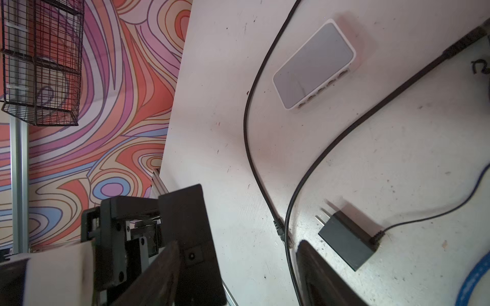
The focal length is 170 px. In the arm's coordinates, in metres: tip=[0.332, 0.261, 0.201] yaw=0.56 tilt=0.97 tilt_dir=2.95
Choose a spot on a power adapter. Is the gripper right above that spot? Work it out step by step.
Power adapter: pixel (341, 233)
Spot straight below the gripper: (339, 208)
Offset right in the image ~ 0.007 m
Offset up in the image ~ -0.023 m
Image right, in the arm's axes = (cos(yaw), sin(yaw)) = (cos(0.56), sin(0.56)) = (0.847, 0.531)
Image up, in the arm's axes = (-sin(yaw), cos(yaw)) = (-0.531, 0.847)
Move = offset right * image right + offset up * image up = 0.007 * (0.847, 0.531) + (-0.023) * (-0.531, 0.847) = (0.018, -0.016) m
Goal = tip + move = (0.332, 0.261) + (0.018, -0.016) = (0.350, 0.245) m
Length of the move = sqrt(0.018**2 + (-0.016)**2) = 0.024 m
Lined up (within 0.02 m)? 0.024 >= 0.02, so no
